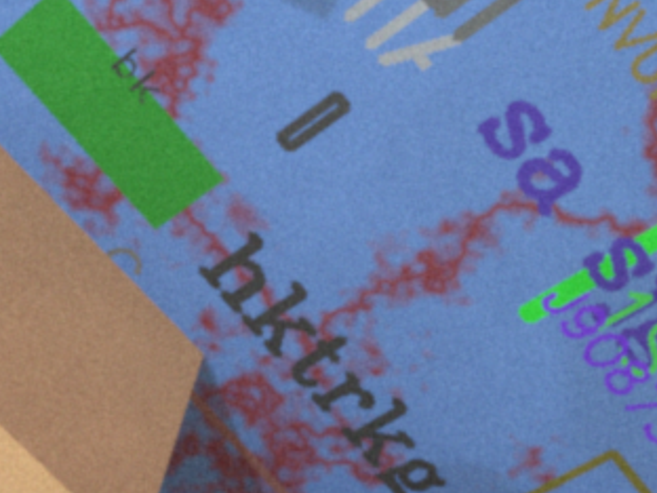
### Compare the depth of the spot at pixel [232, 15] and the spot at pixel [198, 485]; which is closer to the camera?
the spot at pixel [232, 15]

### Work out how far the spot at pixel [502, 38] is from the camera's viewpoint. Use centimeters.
14.6 cm

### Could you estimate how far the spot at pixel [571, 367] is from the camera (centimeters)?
17.1 cm

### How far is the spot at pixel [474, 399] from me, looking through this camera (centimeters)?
17.6 cm

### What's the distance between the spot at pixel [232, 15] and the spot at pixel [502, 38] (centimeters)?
4.2 cm

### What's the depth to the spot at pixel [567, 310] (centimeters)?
16.7 cm

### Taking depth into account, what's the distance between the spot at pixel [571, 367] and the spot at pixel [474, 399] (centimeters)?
1.8 cm

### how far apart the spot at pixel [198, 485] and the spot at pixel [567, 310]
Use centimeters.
7.7 cm

